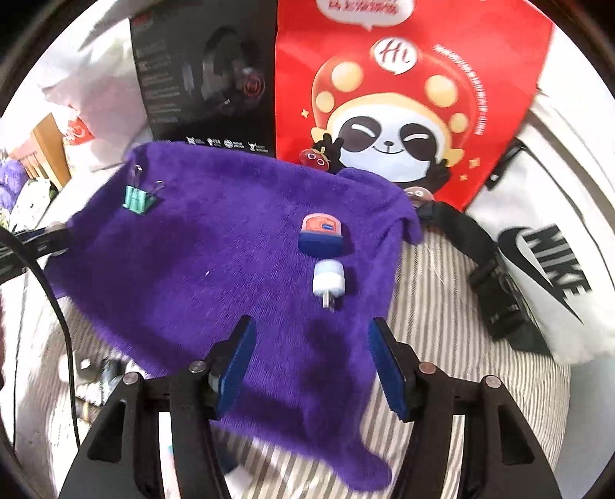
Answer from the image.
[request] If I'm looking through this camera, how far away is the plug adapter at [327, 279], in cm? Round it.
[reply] The camera is 17 centimeters from the plug adapter at [327, 279].
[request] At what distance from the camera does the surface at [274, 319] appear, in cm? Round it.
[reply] Maybe 17 centimeters.
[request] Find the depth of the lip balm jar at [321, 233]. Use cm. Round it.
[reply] That's 19 centimeters.
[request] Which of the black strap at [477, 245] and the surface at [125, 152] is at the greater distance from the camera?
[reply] The surface at [125, 152] is the farther one.
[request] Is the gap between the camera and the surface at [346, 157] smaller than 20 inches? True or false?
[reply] true
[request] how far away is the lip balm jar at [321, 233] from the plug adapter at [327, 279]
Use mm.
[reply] About 40 millimeters, straight-line.
